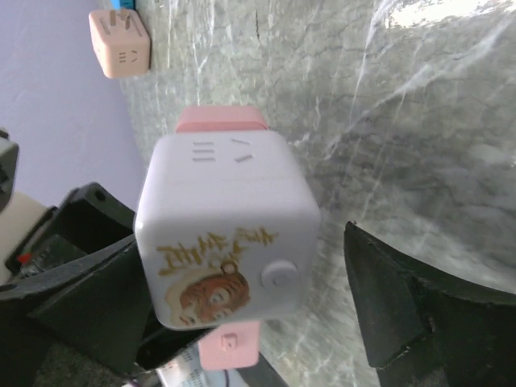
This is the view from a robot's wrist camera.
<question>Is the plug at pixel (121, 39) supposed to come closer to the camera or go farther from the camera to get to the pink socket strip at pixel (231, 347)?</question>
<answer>closer</answer>
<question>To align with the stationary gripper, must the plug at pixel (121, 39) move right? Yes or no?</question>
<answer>yes</answer>
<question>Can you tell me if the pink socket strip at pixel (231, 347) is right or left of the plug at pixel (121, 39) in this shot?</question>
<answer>right</answer>
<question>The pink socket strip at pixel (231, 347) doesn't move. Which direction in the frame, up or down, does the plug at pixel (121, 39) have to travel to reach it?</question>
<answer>down</answer>
